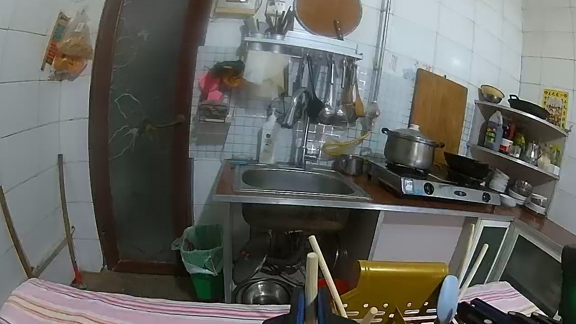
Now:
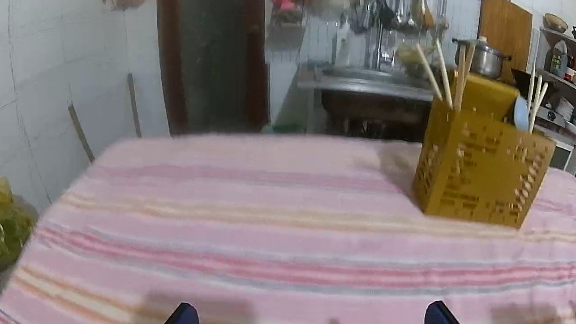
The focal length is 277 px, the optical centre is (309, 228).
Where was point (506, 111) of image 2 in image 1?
[430, 295]
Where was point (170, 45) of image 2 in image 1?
[99, 128]
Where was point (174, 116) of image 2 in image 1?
[100, 209]
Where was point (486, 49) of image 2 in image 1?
[417, 139]
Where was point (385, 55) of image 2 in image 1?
[311, 149]
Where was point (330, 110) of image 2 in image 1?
[249, 221]
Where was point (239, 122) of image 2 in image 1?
[163, 219]
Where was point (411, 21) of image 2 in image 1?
[340, 112]
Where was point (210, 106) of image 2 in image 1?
[135, 200]
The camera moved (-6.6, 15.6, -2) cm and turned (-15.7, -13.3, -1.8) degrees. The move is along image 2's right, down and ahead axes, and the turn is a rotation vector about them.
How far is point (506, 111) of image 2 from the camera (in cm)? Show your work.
In image 1: (430, 295)
Lens distortion: too large to triangulate
Estimated depth ≈ 26.9 cm
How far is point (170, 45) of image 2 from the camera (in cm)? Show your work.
In image 1: (99, 128)
Lens distortion: too large to triangulate
Estimated depth ≈ 118.3 cm
